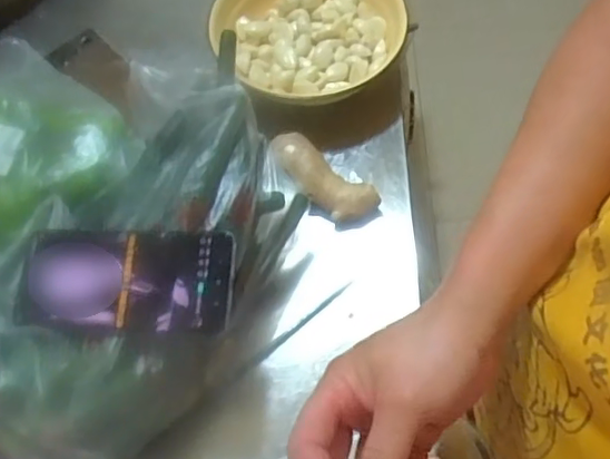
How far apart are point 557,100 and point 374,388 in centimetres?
18.8

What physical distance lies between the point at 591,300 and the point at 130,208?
0.353m

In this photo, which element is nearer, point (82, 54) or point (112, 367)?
point (112, 367)

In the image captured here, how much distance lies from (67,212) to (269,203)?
0.578ft

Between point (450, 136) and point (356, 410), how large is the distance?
1280 mm

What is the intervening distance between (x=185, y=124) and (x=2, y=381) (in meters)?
0.228

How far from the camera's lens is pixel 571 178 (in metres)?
0.351

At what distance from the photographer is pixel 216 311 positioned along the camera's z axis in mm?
469

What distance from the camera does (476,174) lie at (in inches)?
60.52

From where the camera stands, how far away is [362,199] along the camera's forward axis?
0.618 m

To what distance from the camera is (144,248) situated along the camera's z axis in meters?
0.487

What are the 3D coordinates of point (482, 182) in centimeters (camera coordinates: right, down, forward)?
(42.6, -11.7, 153.9)

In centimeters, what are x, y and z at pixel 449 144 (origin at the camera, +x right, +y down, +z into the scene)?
(34.7, -20.8, 153.6)

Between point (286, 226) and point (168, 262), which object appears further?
point (286, 226)

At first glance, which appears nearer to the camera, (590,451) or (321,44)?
(590,451)

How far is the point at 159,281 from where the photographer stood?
0.481 metres

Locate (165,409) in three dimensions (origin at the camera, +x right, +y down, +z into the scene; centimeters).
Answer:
(-10.1, 12.7, 49.3)

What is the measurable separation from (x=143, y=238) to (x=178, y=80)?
0.136m

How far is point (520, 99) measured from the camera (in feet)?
5.406

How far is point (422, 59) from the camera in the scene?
1824 millimetres

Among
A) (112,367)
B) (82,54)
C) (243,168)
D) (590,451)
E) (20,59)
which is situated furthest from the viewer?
(82,54)

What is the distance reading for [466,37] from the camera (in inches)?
72.95

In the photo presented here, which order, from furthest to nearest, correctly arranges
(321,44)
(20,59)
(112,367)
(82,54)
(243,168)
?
1. (82,54)
2. (321,44)
3. (20,59)
4. (243,168)
5. (112,367)
